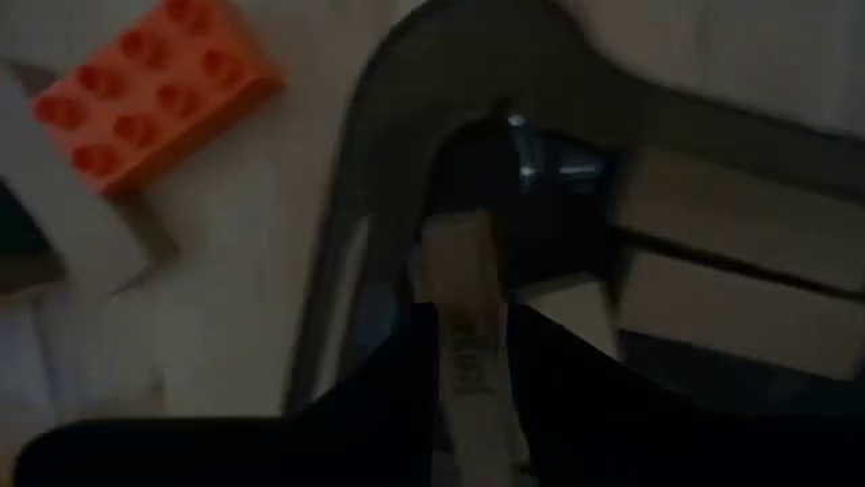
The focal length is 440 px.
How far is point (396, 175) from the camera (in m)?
0.14
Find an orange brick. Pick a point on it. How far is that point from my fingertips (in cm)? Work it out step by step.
Where the fingertips would meet: pixel (476, 324), depth ~ 11.0 cm
Orange brick: pixel (160, 89), depth ~ 12.1 cm
Forward = object depth - fingertip depth = 12.1 - 11.0 = 1.1 cm
Right of the fingertips ~ -8.7 cm
Down from the fingertips ~ -6.3 cm
Total distance = sqrt(forward**2 + right**2 + down**2) = sqrt(1.1**2 + (-8.7)**2 + (-6.3)**2) = 10.8 cm
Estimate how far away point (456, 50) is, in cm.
13.6
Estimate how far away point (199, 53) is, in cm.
12.0
